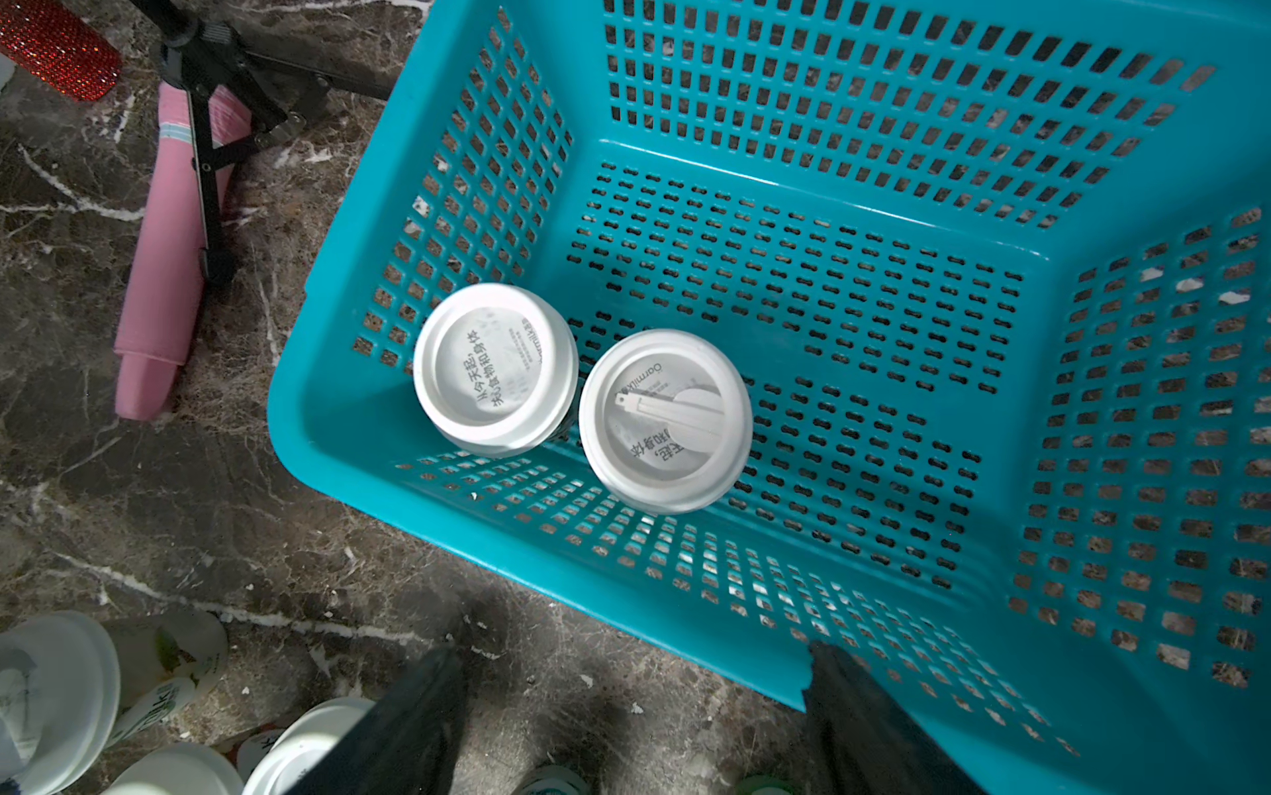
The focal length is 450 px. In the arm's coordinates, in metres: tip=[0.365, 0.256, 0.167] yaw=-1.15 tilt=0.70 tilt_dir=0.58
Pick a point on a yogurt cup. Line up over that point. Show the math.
Yogurt cup: pixel (664, 407)
Going straight down, the gripper lands at: (651, 615)
Offset right in the picture ~ 0.003 m
Offset up in the picture ~ 0.070 m
Picture right, in the arm's axes = (cos(yaw), sin(yaw)) = (cos(-1.15), sin(-1.15)) = (0.408, -0.913)
Picture up, in the arm's axes = (-sin(yaw), cos(yaw)) = (0.913, 0.408)
Move = offset right * picture right + offset up * picture up = 0.003 * (0.408, -0.913) + 0.070 * (0.913, 0.408) = (0.065, 0.026) m
Goal = tip + move = (0.365, 0.256) + (0.065, 0.026) = (0.430, 0.282) m
Distance to move = sqrt(0.065**2 + 0.026**2) = 0.070 m
Lined up before the move (within 0.02 m)? 0.070 >= 0.02, so no
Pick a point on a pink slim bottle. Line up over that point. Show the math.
Pink slim bottle: pixel (165, 283)
Going straight down, the gripper lands at: (651, 615)
Offset right in the picture ~ -0.314 m
Offset up in the picture ~ 0.161 m
Picture right, in the arm's axes = (cos(yaw), sin(yaw)) = (cos(-1.15), sin(-1.15)) = (0.408, -0.913)
Picture up, in the arm's axes = (-sin(yaw), cos(yaw)) = (0.913, 0.408)
Move = offset right * picture right + offset up * picture up = -0.314 * (0.408, -0.913) + 0.161 * (0.913, 0.408) = (0.019, 0.352) m
Goal = tip + move = (0.365, 0.256) + (0.019, 0.352) = (0.384, 0.608) m
Distance to move = sqrt(0.019**2 + 0.352**2) = 0.353 m
Lined up before the move (within 0.02 m)? 0.353 >= 0.02, so no
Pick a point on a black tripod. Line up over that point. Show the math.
Black tripod: pixel (205, 56)
Going straight down, the gripper lands at: (651, 615)
Offset right in the picture ~ -0.251 m
Offset up in the picture ~ 0.261 m
Picture right, in the arm's axes = (cos(yaw), sin(yaw)) = (cos(-1.15), sin(-1.15)) = (0.408, -0.913)
Picture up, in the arm's axes = (-sin(yaw), cos(yaw)) = (0.913, 0.408)
Move = offset right * picture right + offset up * picture up = -0.251 * (0.408, -0.913) + 0.261 * (0.913, 0.408) = (0.136, 0.336) m
Goal = tip + move = (0.365, 0.256) + (0.136, 0.336) = (0.501, 0.592) m
Distance to move = sqrt(0.136**2 + 0.336**2) = 0.362 m
Lined up before the move (within 0.02 m)? 0.362 >= 0.02, so no
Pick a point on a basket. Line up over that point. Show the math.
Basket: pixel (937, 203)
Going straight down, the gripper lands at: (651, 615)
Offset right in the picture ~ 0.150 m
Offset up in the picture ~ 0.187 m
Picture right, in the arm's axes = (cos(yaw), sin(yaw)) = (cos(-1.15), sin(-1.15)) = (0.408, -0.913)
Picture up, in the arm's axes = (-sin(yaw), cos(yaw)) = (0.913, 0.408)
Move = offset right * picture right + offset up * picture up = 0.150 * (0.408, -0.913) + 0.187 * (0.913, 0.408) = (0.232, -0.061) m
Goal = tip + move = (0.365, 0.256) + (0.232, -0.061) = (0.597, 0.195) m
Distance to move = sqrt(0.232**2 + (-0.061)**2) = 0.240 m
Lined up before the move (within 0.02 m)? 0.240 >= 0.02, so no
